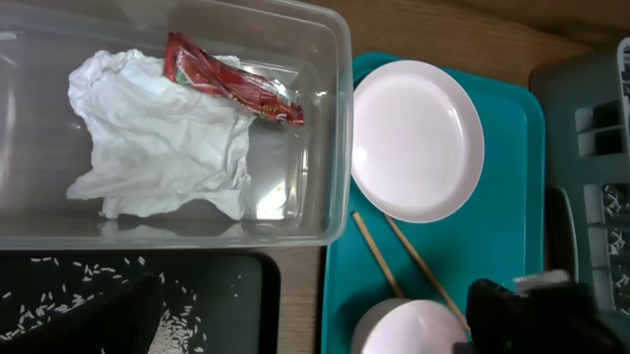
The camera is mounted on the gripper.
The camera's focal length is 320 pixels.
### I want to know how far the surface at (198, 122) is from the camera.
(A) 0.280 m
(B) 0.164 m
(A)

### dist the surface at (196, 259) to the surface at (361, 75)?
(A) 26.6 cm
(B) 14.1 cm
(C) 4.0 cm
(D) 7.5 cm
(A)

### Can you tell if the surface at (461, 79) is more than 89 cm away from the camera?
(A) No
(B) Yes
(A)

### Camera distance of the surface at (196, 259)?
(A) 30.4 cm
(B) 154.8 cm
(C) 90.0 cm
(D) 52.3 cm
(A)

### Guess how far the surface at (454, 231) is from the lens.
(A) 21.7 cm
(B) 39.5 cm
(B)

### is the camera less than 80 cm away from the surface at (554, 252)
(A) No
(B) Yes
(B)

